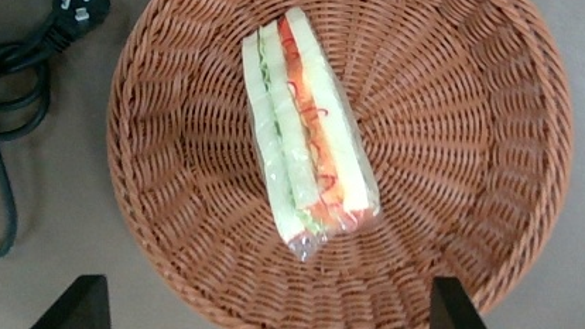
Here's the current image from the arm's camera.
If your backpack had only a little room left, which would be easier to squeeze in: the basket at (447, 64) or the triangular white-bread sandwich?
1: the basket
2: the triangular white-bread sandwich
2: the triangular white-bread sandwich
To blur out the part of the basket at (447, 64) for privacy, which half of the image should I blur, left or right?
1: left
2: right
2: right
Is a small cleared corner of the counter enough for the triangular white-bread sandwich if it's enough for the basket at (447, 64)?
1: no
2: yes
2: yes
Suppose the planner mirrors the frame horizontally. Which side, right or left, holds the basket at (447, 64)?
1: left
2: right
1: left
